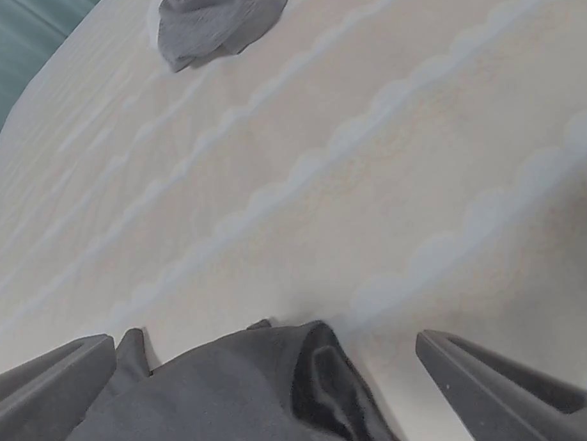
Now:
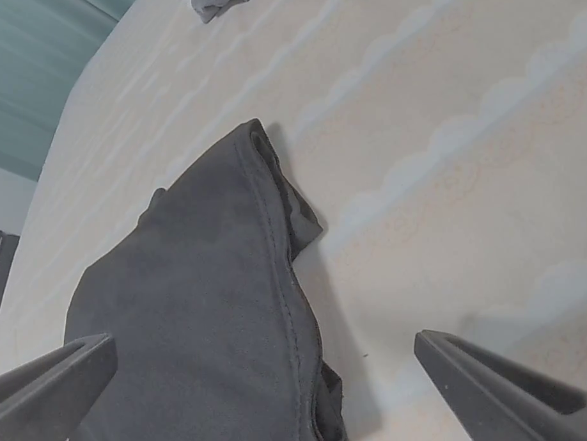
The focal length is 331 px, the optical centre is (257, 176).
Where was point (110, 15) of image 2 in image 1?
[57, 28]
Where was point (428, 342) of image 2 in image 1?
on the gripper
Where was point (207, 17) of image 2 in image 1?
[178, 67]
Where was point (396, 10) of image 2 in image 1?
[501, 140]
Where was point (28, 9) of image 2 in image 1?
out of view
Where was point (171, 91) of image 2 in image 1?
[130, 166]
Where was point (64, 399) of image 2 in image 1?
on the gripper
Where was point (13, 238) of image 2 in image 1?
out of view
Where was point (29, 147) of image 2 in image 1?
out of view
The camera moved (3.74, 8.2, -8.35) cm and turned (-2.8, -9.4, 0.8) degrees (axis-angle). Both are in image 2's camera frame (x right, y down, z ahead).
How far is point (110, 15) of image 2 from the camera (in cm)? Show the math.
Same point in image 1: (57, 28)
Lens distortion: too large to triangulate
Depth ≈ 150.9 cm
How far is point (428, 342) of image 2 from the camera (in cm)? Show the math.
Same point in image 1: it moves with the camera, so can't triangulate
Depth ≈ 8.1 cm
